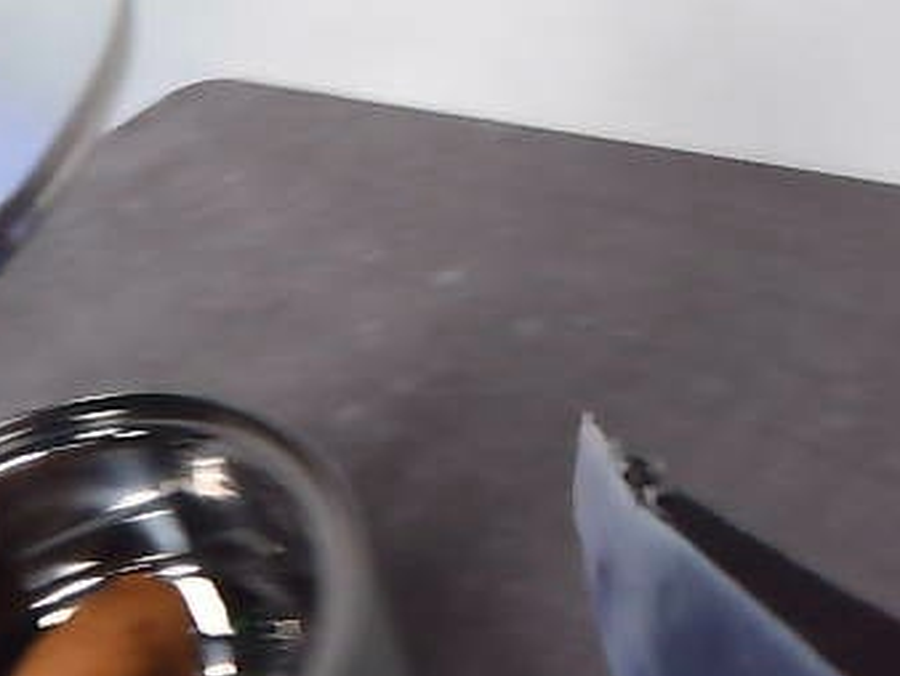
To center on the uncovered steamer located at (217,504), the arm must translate left.
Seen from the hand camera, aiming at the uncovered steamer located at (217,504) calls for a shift down.
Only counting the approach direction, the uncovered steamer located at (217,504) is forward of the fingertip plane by 32.7 centimetres.
